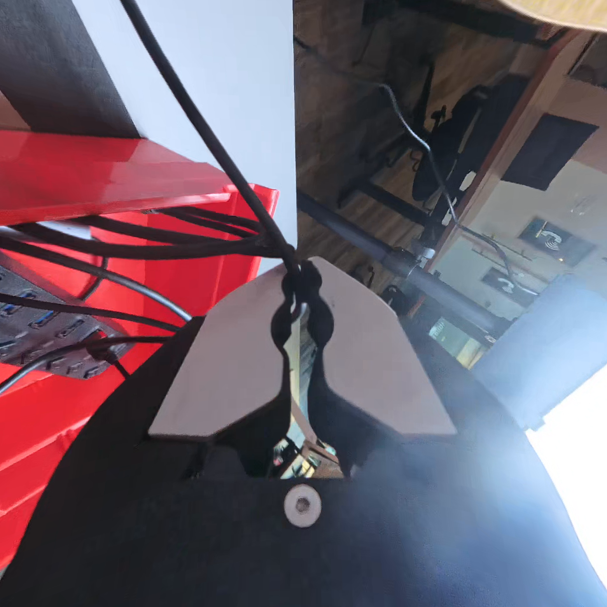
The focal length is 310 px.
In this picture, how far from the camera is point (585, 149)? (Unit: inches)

~128.9 inches

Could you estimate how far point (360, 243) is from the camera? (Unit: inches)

~16.4 inches

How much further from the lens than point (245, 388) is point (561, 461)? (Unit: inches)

~8.7 inches

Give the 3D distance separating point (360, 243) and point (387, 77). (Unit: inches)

~67.0 inches

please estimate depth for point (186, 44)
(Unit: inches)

~7.0 inches

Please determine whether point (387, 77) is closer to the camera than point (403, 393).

no

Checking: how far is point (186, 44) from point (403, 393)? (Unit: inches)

~8.9 inches

